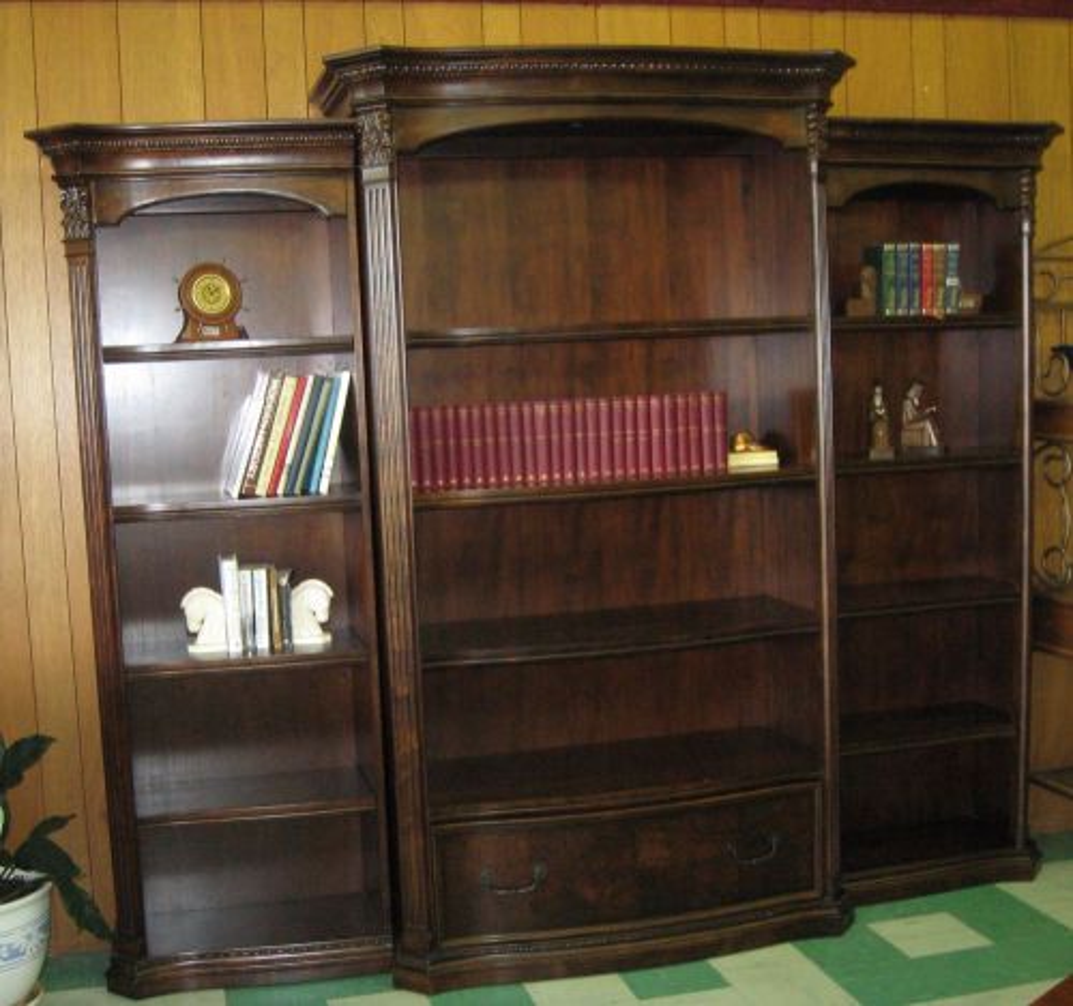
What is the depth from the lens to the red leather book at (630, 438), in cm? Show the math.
Edges: (629, 397), (632, 480)
Actual size parallel to the image plane ≈ 20.2 cm
Size in pixels = √((632 - 629)² + (480 - 397)²) = 83 px
Focal length ≈ 1480 px
Depth = focal length · actual size / size in pixels = 1480 · 20.2 / 83 = 360.2 cm
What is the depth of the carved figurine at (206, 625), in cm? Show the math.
Edges: (198, 586), (210, 656)
Actual size parallel to the image plane ≈ 16.5 cm
Size in pixels = √((210 - 198)² + (656 - 586)²) = 71 px
Depth = focal length · actual size / size in pixels = 1480 · 16.5 / 71 = 343.9 cm
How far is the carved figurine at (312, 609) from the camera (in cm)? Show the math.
Edges: (313, 578), (309, 648)
Actual size parallel to the image plane ≈ 16.6 cm
Size in pixels = √((313 - 309)² + (648 - 578)²) = 70 px
Depth = focal length · actual size / size in pixels = 1480 · 16.6 / 70 = 351.0 cm
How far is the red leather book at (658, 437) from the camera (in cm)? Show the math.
Edges: (656, 395), (659, 478)
Actual size parallel to the image plane ≈ 20.2 cm
Size in pixels = √((659 - 656)² + (478 - 395)²) = 83 px
Depth = focal length · actual size / size in pixels = 1480 · 20.2 / 83 = 360.2 cm
